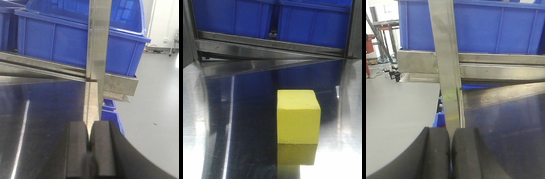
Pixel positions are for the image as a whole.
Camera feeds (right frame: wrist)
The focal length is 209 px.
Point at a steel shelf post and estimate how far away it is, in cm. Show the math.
Location: (448, 72)
Edges: (438, 71), (459, 68)
Apparent size = sqrt((459 - 438)^2 + (71 - 68)^2) = 21 px
Physical size: about 6.2 cm
Distance = focal length * physical size / apparent size = 209 * 6.2 / 21 = 61.7 cm
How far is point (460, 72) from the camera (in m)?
0.615
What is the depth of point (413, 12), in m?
0.643
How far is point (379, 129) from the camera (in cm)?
190.1
